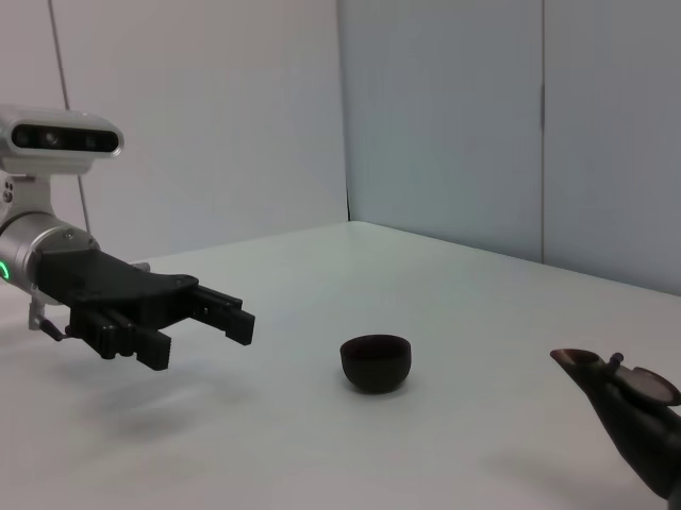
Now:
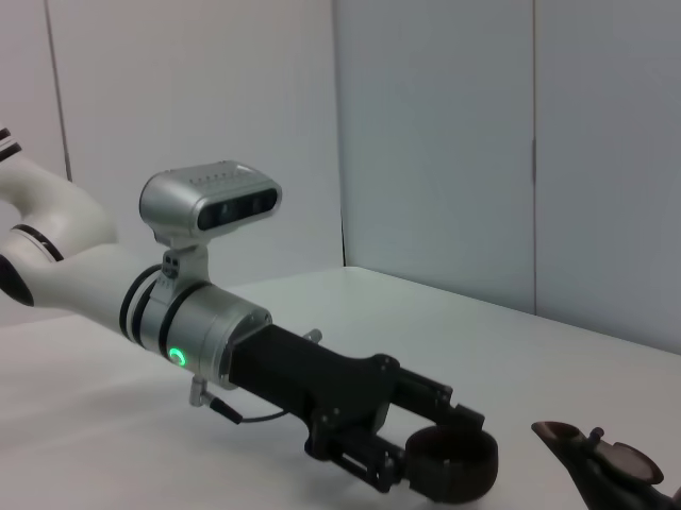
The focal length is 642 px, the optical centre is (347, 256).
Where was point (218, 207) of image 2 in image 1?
moved
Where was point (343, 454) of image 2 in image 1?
moved
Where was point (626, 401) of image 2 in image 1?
[635, 341]
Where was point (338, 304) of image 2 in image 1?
[343, 258]
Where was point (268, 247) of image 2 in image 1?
[270, 203]
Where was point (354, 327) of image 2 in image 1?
[360, 280]
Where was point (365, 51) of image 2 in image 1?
out of view
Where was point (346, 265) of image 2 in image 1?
[349, 220]
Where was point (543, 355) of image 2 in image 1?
[550, 301]
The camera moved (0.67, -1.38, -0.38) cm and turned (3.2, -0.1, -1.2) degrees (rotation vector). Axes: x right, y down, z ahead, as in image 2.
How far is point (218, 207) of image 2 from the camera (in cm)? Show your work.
Same point in image 1: it moved, so can't triangulate
Depth by eye ≈ 38.3 cm
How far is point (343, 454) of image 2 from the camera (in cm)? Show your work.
Same point in image 1: it moved, so can't triangulate
Depth by eye ≈ 34.8 cm
